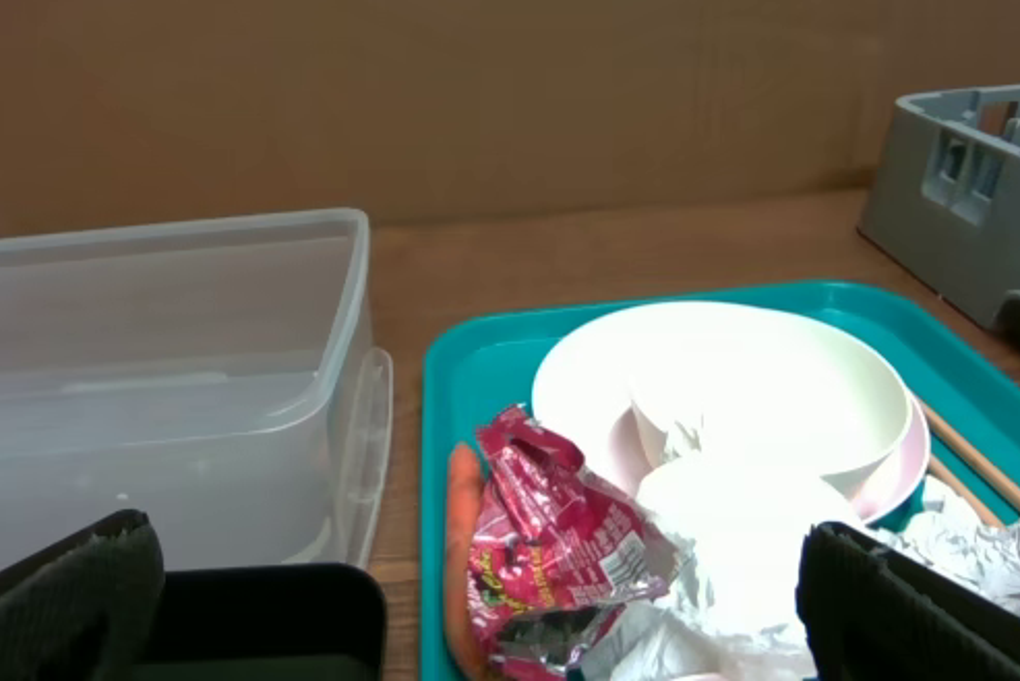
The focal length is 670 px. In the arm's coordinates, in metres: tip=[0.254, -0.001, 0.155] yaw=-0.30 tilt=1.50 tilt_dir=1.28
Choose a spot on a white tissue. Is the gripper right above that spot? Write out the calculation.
White tissue: at (992, 557)
Spot straight below the gripper: below the picture
Gap right in the picture ≈ 0.174 m
Gap up in the picture ≈ 0.096 m
Picture right, in the arm's axes = (cos(yaw), sin(yaw)) = (cos(-0.30), sin(-0.30)) = (0.955, -0.296)
Picture up, in the arm's axes = (-sin(yaw), cos(yaw)) = (0.296, 0.955)
Move = gap right * picture right + gap up * picture up = 0.174 * (0.955, -0.296) + 0.096 * (0.296, 0.955) = (0.195, 0.040) m
Target = tip + move = (0.254, -0.001) + (0.195, 0.040) = (0.449, 0.039) m
Length of the move = sqrt(0.195^2 + 0.040^2) = 0.199 m
Lined up (within 0.02 m)? 0.199 >= 0.02, so no
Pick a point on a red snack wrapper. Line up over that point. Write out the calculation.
Red snack wrapper: at (574, 555)
Spot straight below the gripper: below the picture
Gap right in the picture ≈ 0.026 m
Gap up in the picture ≈ 0.104 m
Picture right, in the arm's axes = (cos(yaw), sin(yaw)) = (cos(-0.30), sin(-0.30)) = (0.955, -0.296)
Picture up, in the arm's axes = (-sin(yaw), cos(yaw)) = (0.296, 0.955)
Move = gap right * picture right + gap up * picture up = 0.026 * (0.955, -0.296) + 0.104 * (0.296, 0.955) = (0.056, 0.092) m
Target = tip + move = (0.254, -0.001) + (0.056, 0.092) = (0.310, 0.091) m
Length of the move = sqrt(0.056^2 + 0.092^2) = 0.108 m
Already lined up (within 0.02 m)? 0.108 >= 0.02, so no
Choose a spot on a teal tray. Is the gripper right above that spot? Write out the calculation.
Teal tray: at (483, 361)
Spot straight below the gripper: below the picture
Gap right in the picture ≈ -0.010 m
Gap up in the picture ≈ 0.280 m
Picture right, in the arm's axes = (cos(yaw), sin(yaw)) = (cos(-0.30), sin(-0.30)) = (0.955, -0.296)
Picture up, in the arm's axes = (-sin(yaw), cos(yaw)) = (0.296, 0.955)
Move = gap right * picture right + gap up * picture up = -0.010 * (0.955, -0.296) + 0.280 * (0.296, 0.955) = (0.073, 0.270) m
Target = tip + move = (0.254, -0.001) + (0.073, 0.270) = (0.327, 0.269) m
Length of the move = sqrt(0.073^2 + 0.270^2) = 0.280 m
Lined up (within 0.02 m)? 0.280 >= 0.02, so no
